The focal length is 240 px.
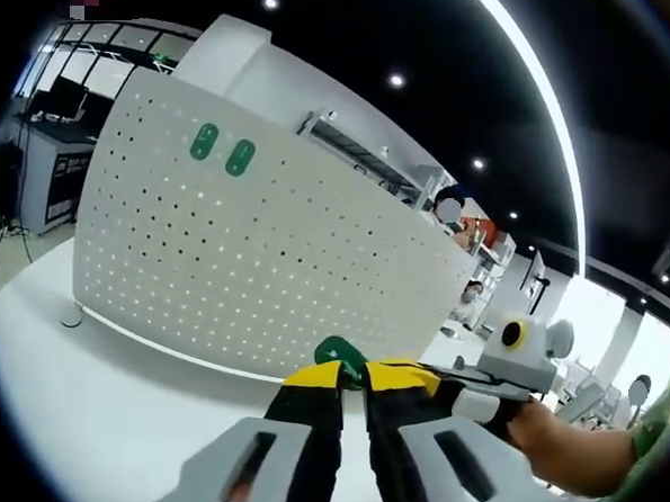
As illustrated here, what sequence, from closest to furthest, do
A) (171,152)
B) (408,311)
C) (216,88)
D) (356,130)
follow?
(171,152) < (408,311) < (216,88) < (356,130)

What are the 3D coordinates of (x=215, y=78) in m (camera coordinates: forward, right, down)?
(1.705, -1.238, -1.730)

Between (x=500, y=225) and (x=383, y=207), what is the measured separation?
5282 mm

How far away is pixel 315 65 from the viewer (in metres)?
2.275

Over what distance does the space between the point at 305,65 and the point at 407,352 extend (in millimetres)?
3031

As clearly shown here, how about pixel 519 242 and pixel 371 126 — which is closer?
pixel 371 126

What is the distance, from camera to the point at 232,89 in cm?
200.9

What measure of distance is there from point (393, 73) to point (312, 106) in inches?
41.35

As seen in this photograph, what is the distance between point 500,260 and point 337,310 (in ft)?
15.582

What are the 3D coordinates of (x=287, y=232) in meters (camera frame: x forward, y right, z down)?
(0.303, -0.061, -0.024)

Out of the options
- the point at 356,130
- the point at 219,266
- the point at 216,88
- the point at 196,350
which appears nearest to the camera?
the point at 219,266

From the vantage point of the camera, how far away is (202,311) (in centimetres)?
29.3

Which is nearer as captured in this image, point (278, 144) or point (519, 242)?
point (278, 144)

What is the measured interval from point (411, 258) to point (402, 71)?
9.022 feet

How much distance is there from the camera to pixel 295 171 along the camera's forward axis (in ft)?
0.920

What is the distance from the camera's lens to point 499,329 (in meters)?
0.174

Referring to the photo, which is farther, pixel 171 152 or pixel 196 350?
pixel 196 350

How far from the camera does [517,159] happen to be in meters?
2.333

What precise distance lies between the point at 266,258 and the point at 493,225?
5.432 m

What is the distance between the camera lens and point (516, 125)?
6.073 ft

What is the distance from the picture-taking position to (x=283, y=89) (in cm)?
222.1

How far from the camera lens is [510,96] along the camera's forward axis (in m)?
1.539

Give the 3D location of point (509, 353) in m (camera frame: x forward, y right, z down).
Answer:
(0.148, 0.146, 0.088)
